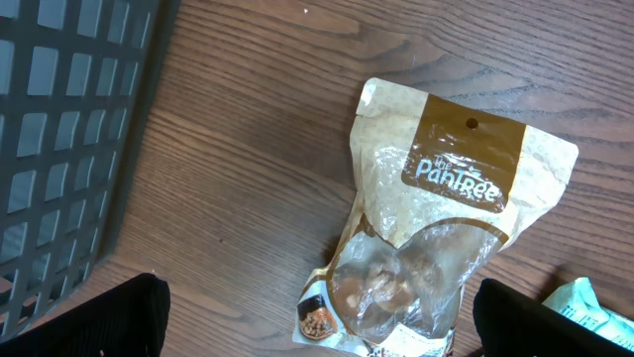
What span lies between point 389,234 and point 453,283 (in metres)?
0.053

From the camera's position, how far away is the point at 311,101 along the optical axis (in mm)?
265

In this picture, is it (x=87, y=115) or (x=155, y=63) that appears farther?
(x=155, y=63)

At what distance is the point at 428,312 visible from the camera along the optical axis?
0.749ft

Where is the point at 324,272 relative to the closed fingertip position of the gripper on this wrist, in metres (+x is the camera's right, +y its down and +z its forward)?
(0.006, 0.043, 0.171)

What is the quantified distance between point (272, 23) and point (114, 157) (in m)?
0.168

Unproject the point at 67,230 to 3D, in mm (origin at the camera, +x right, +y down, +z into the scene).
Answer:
(-187, 38, 237)

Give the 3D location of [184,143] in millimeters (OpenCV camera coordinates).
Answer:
(-123, -33, 294)

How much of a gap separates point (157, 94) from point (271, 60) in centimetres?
11.3

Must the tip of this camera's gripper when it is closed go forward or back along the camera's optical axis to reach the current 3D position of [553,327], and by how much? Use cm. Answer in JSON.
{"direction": "back", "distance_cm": 3.0}

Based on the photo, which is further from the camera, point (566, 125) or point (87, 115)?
point (566, 125)

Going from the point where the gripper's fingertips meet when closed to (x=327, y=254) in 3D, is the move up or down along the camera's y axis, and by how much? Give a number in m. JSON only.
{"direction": "down", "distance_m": 0.033}

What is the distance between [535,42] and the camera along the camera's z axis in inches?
8.92

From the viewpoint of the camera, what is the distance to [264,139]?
0.914 feet

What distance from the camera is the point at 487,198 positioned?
211 millimetres

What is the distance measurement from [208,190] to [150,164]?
0.064 metres

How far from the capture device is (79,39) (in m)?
0.178

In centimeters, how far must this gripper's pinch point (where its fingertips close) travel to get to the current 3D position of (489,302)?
4.9

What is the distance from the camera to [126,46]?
0.218m

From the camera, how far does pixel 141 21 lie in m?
0.223

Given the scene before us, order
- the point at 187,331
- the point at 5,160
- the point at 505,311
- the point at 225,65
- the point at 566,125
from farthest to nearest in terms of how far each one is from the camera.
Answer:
the point at 187,331
the point at 225,65
the point at 566,125
the point at 5,160
the point at 505,311

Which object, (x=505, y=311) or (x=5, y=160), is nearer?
(x=505, y=311)

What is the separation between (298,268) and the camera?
0.295 meters

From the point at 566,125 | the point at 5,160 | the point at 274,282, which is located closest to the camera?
the point at 5,160

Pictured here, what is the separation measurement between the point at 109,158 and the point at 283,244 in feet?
0.522

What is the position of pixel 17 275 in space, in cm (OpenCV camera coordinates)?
(-19.3, 6.1, 20.3)

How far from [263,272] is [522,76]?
0.878ft
